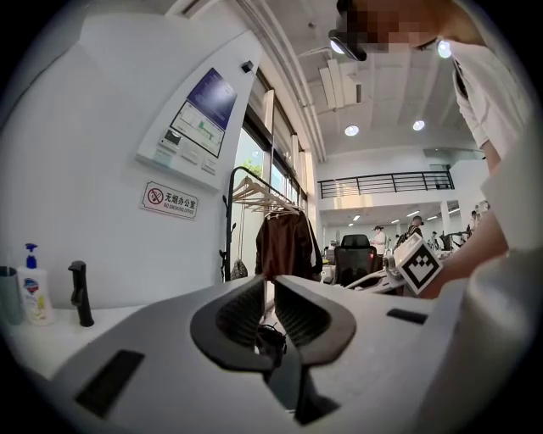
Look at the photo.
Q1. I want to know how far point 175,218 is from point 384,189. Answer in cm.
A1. Just about 621.8 cm.

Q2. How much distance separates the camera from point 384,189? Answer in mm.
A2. About 4021 mm.

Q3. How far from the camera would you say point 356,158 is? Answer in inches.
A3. Point 356,158 sits about 183.3 in away.

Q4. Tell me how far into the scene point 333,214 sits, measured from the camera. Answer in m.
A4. It's about 5.147 m away.

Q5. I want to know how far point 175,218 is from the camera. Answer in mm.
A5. 482 mm from the camera.

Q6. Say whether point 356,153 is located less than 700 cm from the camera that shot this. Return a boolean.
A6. true

